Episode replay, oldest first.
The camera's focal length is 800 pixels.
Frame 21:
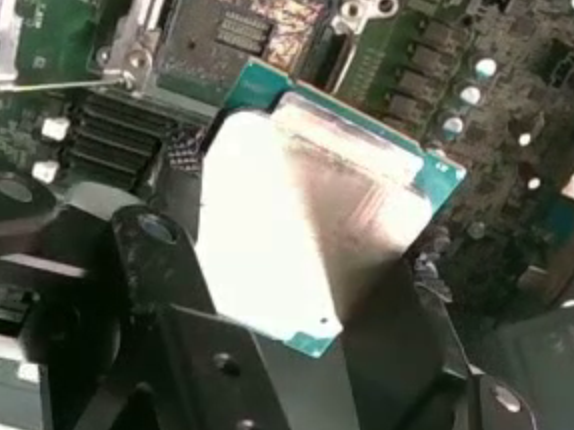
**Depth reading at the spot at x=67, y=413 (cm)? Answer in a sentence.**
Seen from the camera, the spot at x=67, y=413 lies at a depth of 10.2 cm.

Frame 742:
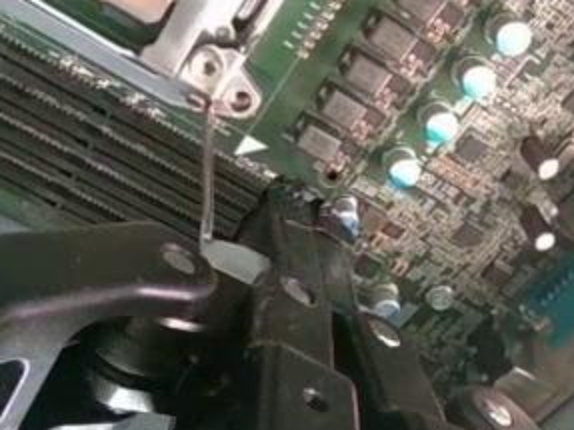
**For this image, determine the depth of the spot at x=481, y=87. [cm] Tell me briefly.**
The spot at x=481, y=87 sits 19.5 cm from the camera.

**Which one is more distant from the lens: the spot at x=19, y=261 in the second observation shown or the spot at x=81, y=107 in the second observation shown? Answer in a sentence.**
Of the two, the spot at x=19, y=261 in the second observation shown and the spot at x=81, y=107 in the second observation shown, the farther is the spot at x=81, y=107 in the second observation shown.

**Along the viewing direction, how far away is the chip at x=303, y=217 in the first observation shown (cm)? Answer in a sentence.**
From the look of it, the chip at x=303, y=217 in the first observation shown is 14.5 cm from the camera.

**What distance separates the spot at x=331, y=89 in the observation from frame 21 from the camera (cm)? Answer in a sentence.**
Relative to the camera, the spot at x=331, y=89 in the observation from frame 21 sits at a depth of 32.0 cm.

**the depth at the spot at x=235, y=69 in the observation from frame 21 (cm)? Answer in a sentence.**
The image puts the spot at x=235, y=69 in the observation from frame 21 at a depth of 31.7 cm.

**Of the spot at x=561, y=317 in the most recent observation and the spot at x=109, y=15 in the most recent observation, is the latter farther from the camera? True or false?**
False

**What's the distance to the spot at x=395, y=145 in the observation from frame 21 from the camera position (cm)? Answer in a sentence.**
The spot at x=395, y=145 in the observation from frame 21 lies at roughly 14.1 cm from the camera.

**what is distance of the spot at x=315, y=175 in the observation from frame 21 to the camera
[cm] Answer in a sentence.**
The image puts the spot at x=315, y=175 in the observation from frame 21 at a depth of 14.0 cm.

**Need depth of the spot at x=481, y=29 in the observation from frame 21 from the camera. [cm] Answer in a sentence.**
The distance between the camera and the spot at x=481, y=29 in the observation from frame 21 comes out to 31.6 cm.

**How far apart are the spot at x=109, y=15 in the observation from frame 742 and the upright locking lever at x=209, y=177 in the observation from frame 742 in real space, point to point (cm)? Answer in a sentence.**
Measured point to point, the spot at x=109, y=15 in the observation from frame 742 and the upright locking lever at x=209, y=177 in the observation from frame 742 are 4.8 cm apart.

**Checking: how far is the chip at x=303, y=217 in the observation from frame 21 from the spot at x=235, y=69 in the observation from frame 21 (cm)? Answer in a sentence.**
From the chip at x=303, y=217 in the observation from frame 21 to the spot at x=235, y=69 in the observation from frame 21 it is 18.3 cm.

